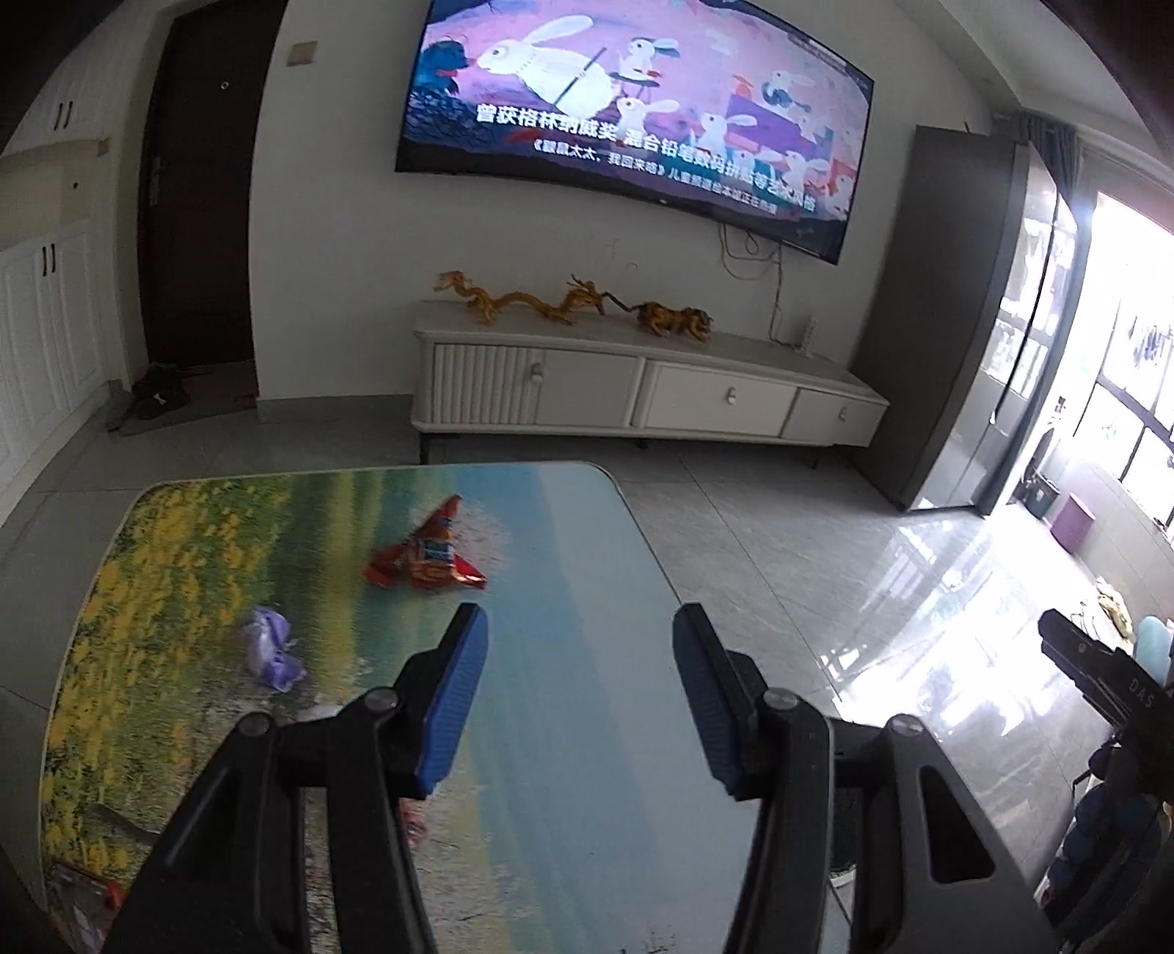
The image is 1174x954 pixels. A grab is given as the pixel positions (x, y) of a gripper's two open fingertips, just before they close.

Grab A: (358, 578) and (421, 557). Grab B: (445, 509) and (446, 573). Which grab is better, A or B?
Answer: B

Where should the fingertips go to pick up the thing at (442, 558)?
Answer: [[398, 530], [478, 531]]

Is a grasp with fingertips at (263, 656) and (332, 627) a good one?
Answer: No

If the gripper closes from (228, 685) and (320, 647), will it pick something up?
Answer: Yes

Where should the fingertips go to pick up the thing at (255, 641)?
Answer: [[240, 672], [303, 648]]

